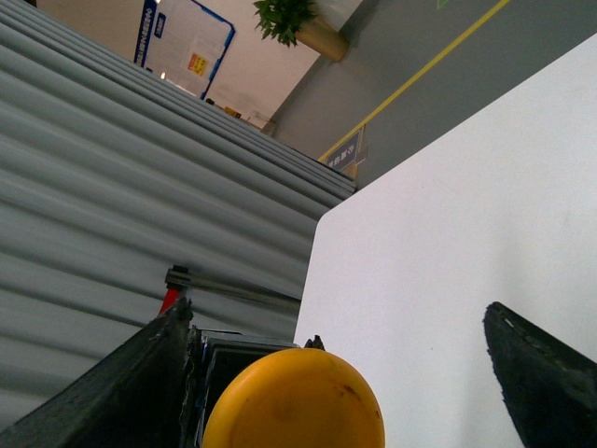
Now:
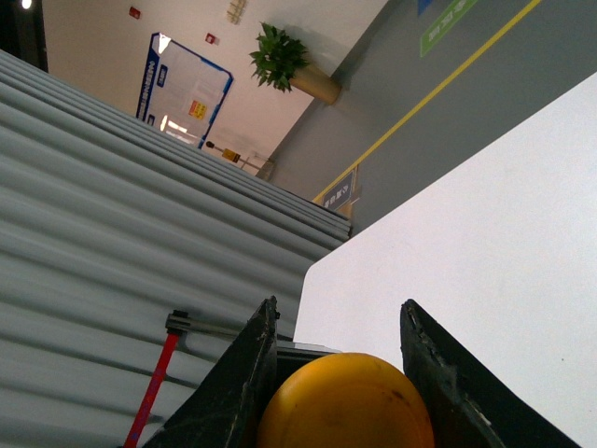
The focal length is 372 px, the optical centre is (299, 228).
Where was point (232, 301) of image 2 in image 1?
[233, 259]
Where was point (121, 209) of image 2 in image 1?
[119, 159]
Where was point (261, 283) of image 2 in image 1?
[262, 241]
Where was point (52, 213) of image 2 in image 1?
[46, 160]
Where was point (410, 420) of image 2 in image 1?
on the gripper
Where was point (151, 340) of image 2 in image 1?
[150, 294]
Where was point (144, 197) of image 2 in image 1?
[142, 147]
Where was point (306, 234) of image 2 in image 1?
[310, 193]
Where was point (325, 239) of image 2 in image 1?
[329, 199]
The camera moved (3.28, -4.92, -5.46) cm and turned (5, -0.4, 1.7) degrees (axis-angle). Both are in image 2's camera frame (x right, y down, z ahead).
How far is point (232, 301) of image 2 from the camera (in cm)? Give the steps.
Same point in image 1: (233, 259)
Lens distortion: small
With the camera's turn undone = (233, 259) rotated by (-5, 0.4, -1.7) degrees = (236, 294)
Disparity in y = 294 - 301 = -7 px, too small to triangulate
Estimated depth ~ 183.2 cm
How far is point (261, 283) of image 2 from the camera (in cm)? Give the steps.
Same point in image 1: (262, 241)
Lens distortion: small
With the camera's turn undone = (262, 241) rotated by (-5, 0.4, -1.7) degrees = (265, 275)
Disparity in y = 275 - 283 = -8 px, too small to triangulate
Estimated depth ~ 192.4 cm
